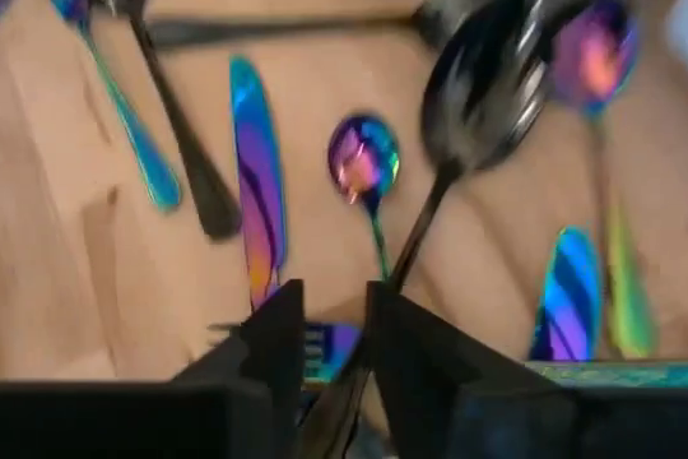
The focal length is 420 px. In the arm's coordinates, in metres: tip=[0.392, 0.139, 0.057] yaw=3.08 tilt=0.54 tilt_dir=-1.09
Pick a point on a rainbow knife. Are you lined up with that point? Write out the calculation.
Rainbow knife: at (256, 179)
Spot straight below the gripper: (372, 287)
Gap right in the image ≈ -0.052 m
Gap up in the image ≈ 0.049 m
Image right, in the arm's axes = (cos(yaw), sin(yaw)) = (cos(3.08), sin(3.08)) = (-0.998, 0.062)
Image up, in the arm's axes = (-sin(yaw), cos(yaw)) = (-0.062, -0.998)
Move = gap right * image right + gap up * image up = -0.052 * (-0.998, 0.062) + 0.049 * (-0.062, -0.998) = (0.049, -0.052) m
Goal = tip + move = (0.392, 0.139) + (0.049, -0.052) = (0.441, 0.087) m
Length of the move = sqrt(0.049^2 + (-0.052)^2) = 0.071 m
Lined up (within 0.02 m)? 0.071 >= 0.02, so no
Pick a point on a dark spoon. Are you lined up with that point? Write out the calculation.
Dark spoon: at (473, 77)
Spot straight below the gripper: (372, 287)
Gap right in the image ≈ 0.040 m
Gap up in the image ≈ 0.074 m
Image right, in the arm's axes = (cos(yaw), sin(yaw)) = (cos(3.08), sin(3.08)) = (-0.998, 0.062)
Image up, in the arm's axes = (-sin(yaw), cos(yaw)) = (-0.062, -0.998)
Move = gap right * image right + gap up * image up = 0.040 * (-0.998, 0.062) + 0.074 * (-0.062, -0.998) = (-0.045, -0.071) m
Goal = tip + move = (0.392, 0.139) + (-0.045, -0.071) = (0.347, 0.068) m
Length of the move = sqrt((-0.045)^2 + (-0.071)^2) = 0.084 m
Lined up (within 0.02 m)? 0.084 >= 0.02, so no
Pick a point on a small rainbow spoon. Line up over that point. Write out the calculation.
Small rainbow spoon: at (363, 152)
Spot straight below the gripper: (372, 287)
Gap right in the image ≈ -0.003 m
Gap up in the image ≈ 0.057 m
Image right, in the arm's axes = (cos(yaw), sin(yaw)) = (cos(3.08), sin(3.08)) = (-0.998, 0.062)
Image up, in the arm's axes = (-sin(yaw), cos(yaw)) = (-0.062, -0.998)
Move = gap right * image right + gap up * image up = -0.003 * (-0.998, 0.062) + 0.057 * (-0.062, -0.998) = (-0.001, -0.057) m
Goal = tip + move = (0.392, 0.139) + (-0.001, -0.057) = (0.391, 0.082) m
Length of the move = sqrt((-0.001)^2 + (-0.057)^2) = 0.057 m
Lined up to begin with (within 0.02 m)? 0.057 >= 0.02, so no
